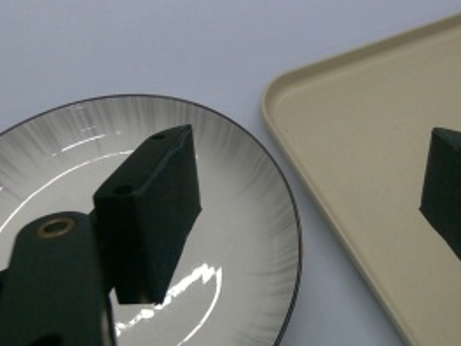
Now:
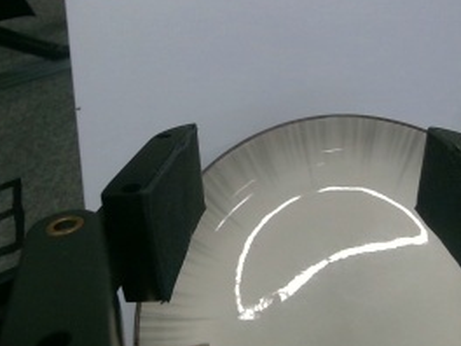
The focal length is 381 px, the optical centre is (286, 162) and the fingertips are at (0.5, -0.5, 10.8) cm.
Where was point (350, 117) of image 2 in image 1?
[130, 98]
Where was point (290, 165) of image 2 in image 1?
[77, 142]
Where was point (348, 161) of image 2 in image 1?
[133, 135]
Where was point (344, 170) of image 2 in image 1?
[132, 145]
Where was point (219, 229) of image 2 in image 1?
out of view
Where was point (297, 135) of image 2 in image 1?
[81, 115]
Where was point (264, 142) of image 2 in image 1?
[45, 122]
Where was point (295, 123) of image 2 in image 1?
[78, 105]
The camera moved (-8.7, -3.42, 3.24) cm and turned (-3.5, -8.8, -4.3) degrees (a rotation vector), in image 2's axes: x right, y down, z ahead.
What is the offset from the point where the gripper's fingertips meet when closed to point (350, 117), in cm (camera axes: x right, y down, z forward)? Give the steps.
Same point in image 1: (130, 98)
Lens distortion: small
Corrected for the turn = (130, 98) rotated by (3.5, 8.8, 4.3) degrees = (199, 68)
Parallax in x = 199 - 350 = -151 px
Pixels from centre = 199 - 286 = -87 px
Depth = (focal length · move right - pixels from centre · move ahead) / parallax = (381 · (-8.7) - (-87) · 3.24) / (-151) = (-3314.7 - (-281.88)) / (-151) = -3032.82 / (-151) = 20.1 cm
Right of the camera = (x - centre x) · depth / focal length = (350 - 286) · 20.1 / 381 = 3.4 cm
Down from the camera = (y - centre y) · depth / focal length = (117 - 162) · 20.1 / 381 = -2.4 cm
From the fingertips = (right, down, depth) - fingertips = (3.4, -2.4, 20.1) - (0.5, -0.5, 10.8) = (2.9, -1.9, 9.3) cm
Between the fingers? no
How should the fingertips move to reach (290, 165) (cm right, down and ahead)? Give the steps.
Same point in image 1: (77, 142)
Lens distortion: small
Corrected for the turn = (77, 142) rotated by (3.5, 8.8, 4.3) degrees = (149, 108)
Parallax in x = 149 - 290 = -141 px
Pixels from centre = 149 - 286 = -137 px
Depth = (focal length · move right - pixels from centre · move ahead) / parallax = (381 · (-8.7) - (-137) · 3.24) / (-141) = (-3314.7 - (-443.88)) / (-141) = -2870.82 / (-141) = 20.4 cm
Right of the camera = (x - centre x) · depth / focal length = (290 - 286) · 20.4 / 381 = 0.2 cm
Down from the camera = (y - centre y) · depth / focal length = (165 - 162) · 20.4 / 381 = 0.2 cm
From the fingertips = (right, down, depth) - fingertips = (0.2, 0.2, 20.4) - (0.5, -0.5, 10.8) = (-0.3, 0.7, 9.6) cm
Between the fingers? no
